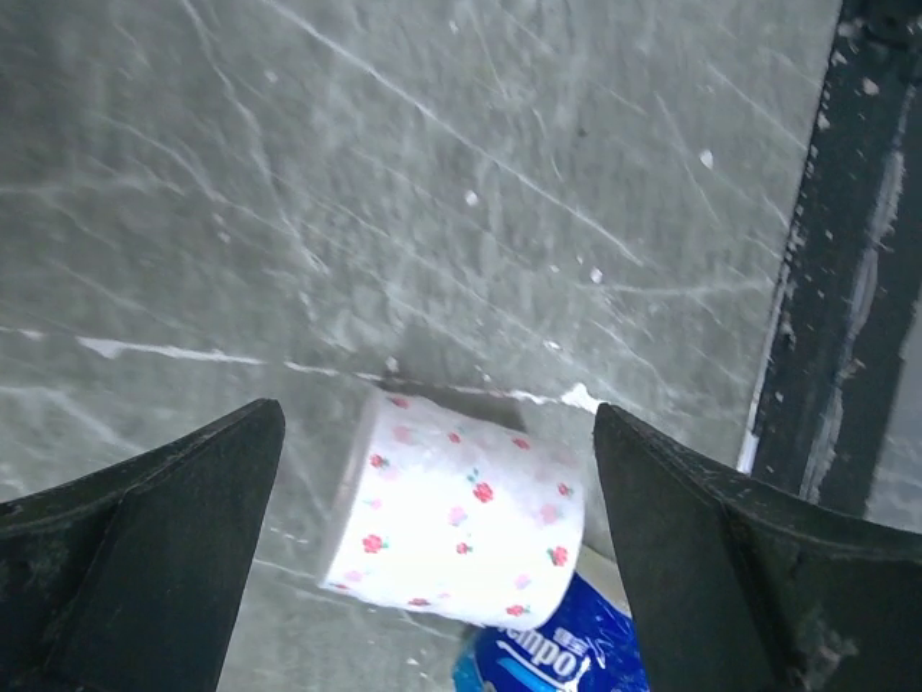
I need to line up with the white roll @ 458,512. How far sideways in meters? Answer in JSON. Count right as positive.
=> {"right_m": -0.002}
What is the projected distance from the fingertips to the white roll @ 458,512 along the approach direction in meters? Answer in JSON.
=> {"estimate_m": 0.030}
